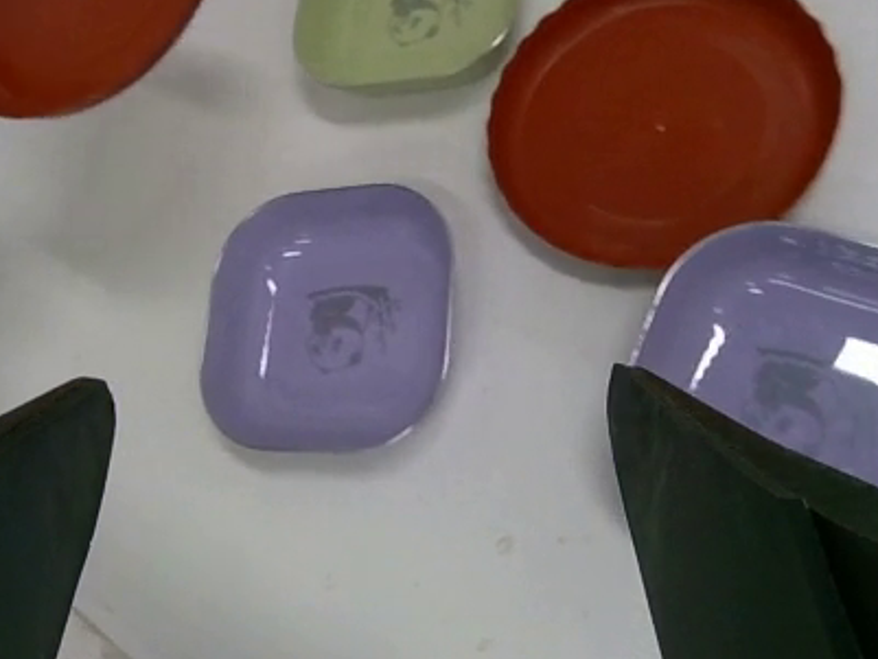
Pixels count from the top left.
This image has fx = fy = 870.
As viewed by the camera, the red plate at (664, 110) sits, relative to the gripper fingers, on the right.
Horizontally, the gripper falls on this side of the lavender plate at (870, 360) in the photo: left
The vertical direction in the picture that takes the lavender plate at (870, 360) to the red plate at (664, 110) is up.
